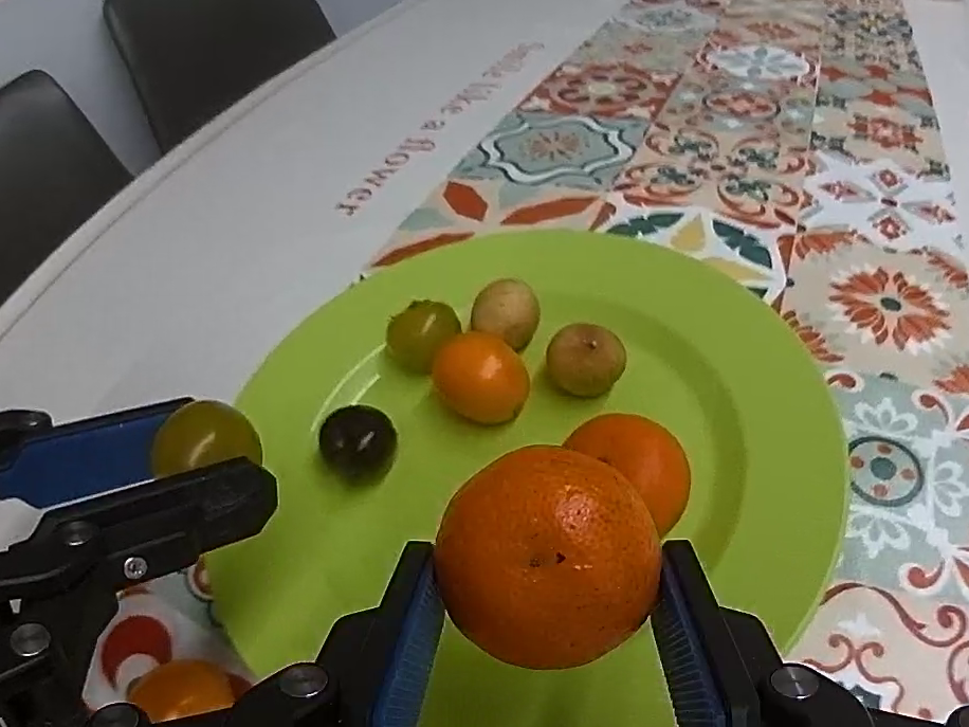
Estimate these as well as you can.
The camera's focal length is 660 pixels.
In this shot, the vertical image direction of the green fruit near [417, 333] with respect to the orange near [546, 558] is up.
Judged by distance to the camera, the orange near [546, 558] versus the green fruit near [417, 333] is closer.
direction to move the green plate near [716, 366] to reach the green fruit near [417, 333], left or right: left
Compared with the orange near [546, 558], the green plate near [716, 366] sits to the right in the photo.
